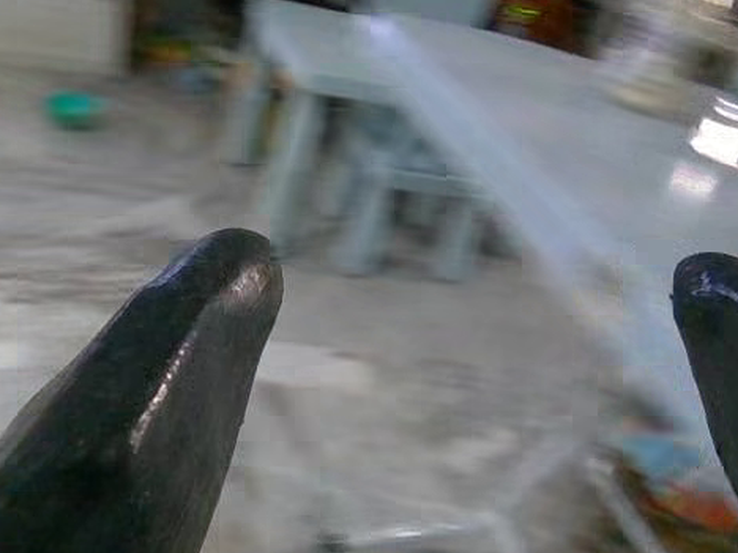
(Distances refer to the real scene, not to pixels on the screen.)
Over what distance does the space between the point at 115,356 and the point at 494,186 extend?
0.369 m

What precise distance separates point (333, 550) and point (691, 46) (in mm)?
793

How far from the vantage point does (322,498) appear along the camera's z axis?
1001mm

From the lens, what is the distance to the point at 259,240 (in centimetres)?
10.4

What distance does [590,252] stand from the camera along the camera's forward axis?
1.098 feet

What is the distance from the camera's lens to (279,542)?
0.935 meters

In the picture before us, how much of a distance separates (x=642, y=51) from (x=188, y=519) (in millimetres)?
588

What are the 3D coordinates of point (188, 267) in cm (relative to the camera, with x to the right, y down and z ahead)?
(-2.3, -0.1, 8.4)

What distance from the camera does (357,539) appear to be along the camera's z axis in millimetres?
955

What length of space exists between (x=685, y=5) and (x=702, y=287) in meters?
0.538

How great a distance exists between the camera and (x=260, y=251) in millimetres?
100

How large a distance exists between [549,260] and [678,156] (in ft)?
0.699

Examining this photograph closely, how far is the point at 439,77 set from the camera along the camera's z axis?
1.634 feet

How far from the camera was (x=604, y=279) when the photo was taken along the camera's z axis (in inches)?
12.83

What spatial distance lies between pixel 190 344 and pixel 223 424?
19 mm

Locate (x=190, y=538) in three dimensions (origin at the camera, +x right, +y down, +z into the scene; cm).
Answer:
(-2.0, 2.9, 7.6)

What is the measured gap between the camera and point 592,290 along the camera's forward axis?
1.094 ft

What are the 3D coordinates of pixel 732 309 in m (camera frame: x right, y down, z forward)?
(0.048, 0.004, 0.081)
